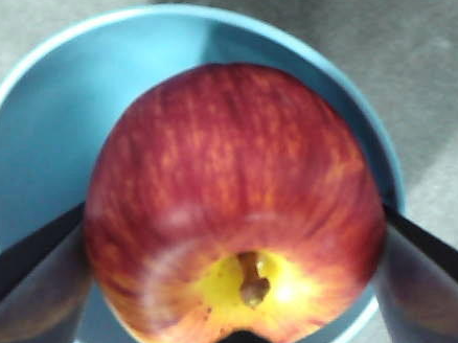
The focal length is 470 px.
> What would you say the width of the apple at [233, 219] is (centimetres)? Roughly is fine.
6 cm
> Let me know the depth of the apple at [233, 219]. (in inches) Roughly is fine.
3 in
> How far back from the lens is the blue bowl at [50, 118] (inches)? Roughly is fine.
6 in
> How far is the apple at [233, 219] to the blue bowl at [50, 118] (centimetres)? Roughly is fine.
10 cm
